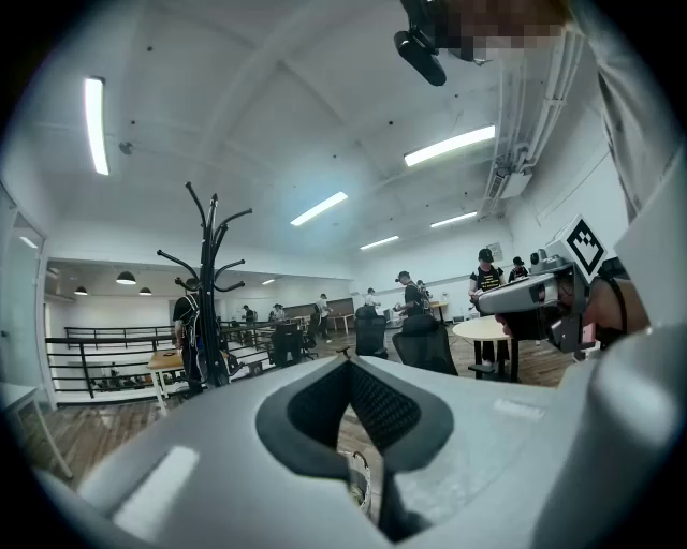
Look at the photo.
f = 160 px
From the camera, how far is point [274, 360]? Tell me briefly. That's 2.35 m.
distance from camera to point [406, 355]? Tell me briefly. 1.26 m, roughly.
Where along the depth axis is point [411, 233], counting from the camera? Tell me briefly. Depth: 4.80 m.
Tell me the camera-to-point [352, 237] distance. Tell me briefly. About 5.15 m.
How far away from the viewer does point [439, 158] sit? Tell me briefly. Maybe 2.28 m.
